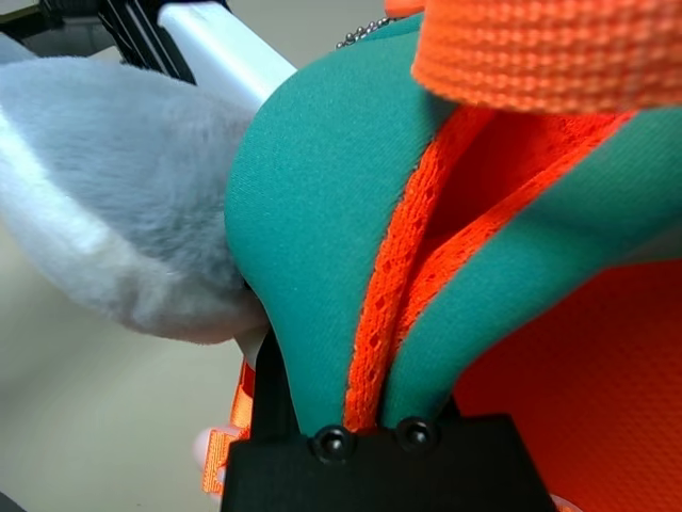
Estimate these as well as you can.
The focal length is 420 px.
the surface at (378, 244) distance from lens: 0.07m.
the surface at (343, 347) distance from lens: 0.07m.
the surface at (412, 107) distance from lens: 0.07m.
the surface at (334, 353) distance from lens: 0.07m.
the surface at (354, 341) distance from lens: 0.07m.
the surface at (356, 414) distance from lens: 0.07m.
